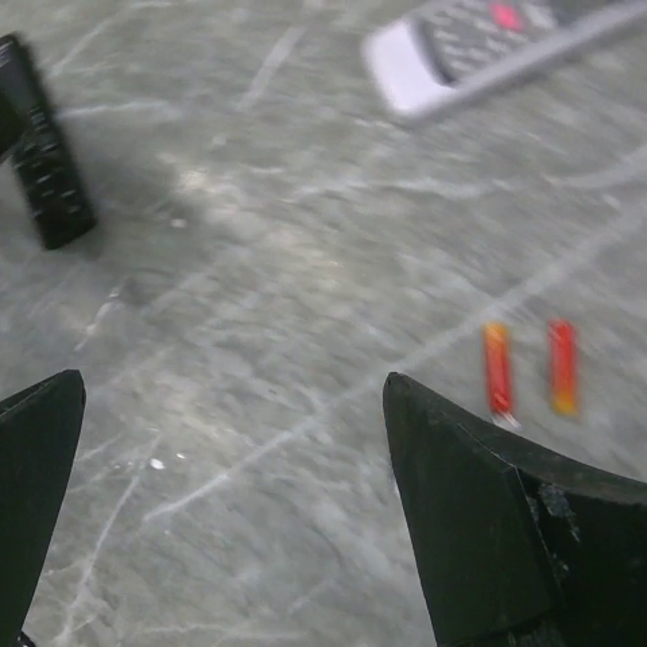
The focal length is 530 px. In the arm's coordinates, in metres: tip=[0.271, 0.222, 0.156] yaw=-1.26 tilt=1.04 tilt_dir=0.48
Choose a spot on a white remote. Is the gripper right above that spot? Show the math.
White remote: at (453, 50)
Where the gripper would land: (316, 391)
Error right in the image ≈ 0.078 m
Error up in the image ≈ 0.174 m
Image right, in the arm's axes = (cos(yaw), sin(yaw)) = (cos(-1.26), sin(-1.26)) = (0.306, -0.952)
Image up, in the arm's axes = (-sin(yaw), cos(yaw)) = (0.952, 0.306)
Move = error right × image right + error up × image up = 0.078 × (0.306, -0.952) + 0.174 × (0.952, 0.306) = (0.190, -0.021) m
New position = tip + move = (0.271, 0.222) + (0.190, -0.021) = (0.461, 0.201) m
Length of the move = √(0.190² + (-0.021)²) = 0.191 m
Lined up (within 0.02 m)? 0.191 ≥ 0.02, so no
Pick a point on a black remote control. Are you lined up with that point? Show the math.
Black remote control: at (65, 214)
Where the gripper would land: (316, 391)
Error right in the image ≈ -0.150 m
Error up in the image ≈ 0.107 m
Image right, in the arm's axes = (cos(yaw), sin(yaw)) = (cos(-1.26), sin(-1.26)) = (0.306, -0.952)
Image up, in the arm's axes = (-sin(yaw), cos(yaw)) = (0.952, 0.306)
Move = error right × image right + error up × image up = -0.150 × (0.306, -0.952) + 0.107 × (0.952, 0.306) = (0.056, 0.176) m
New position = tip + move = (0.271, 0.222) + (0.056, 0.176) = (0.327, 0.398) m
Length of the move = √(0.056² + 0.176²) = 0.185 m
Lined up (within 0.02 m)? 0.185 ≥ 0.02, so no
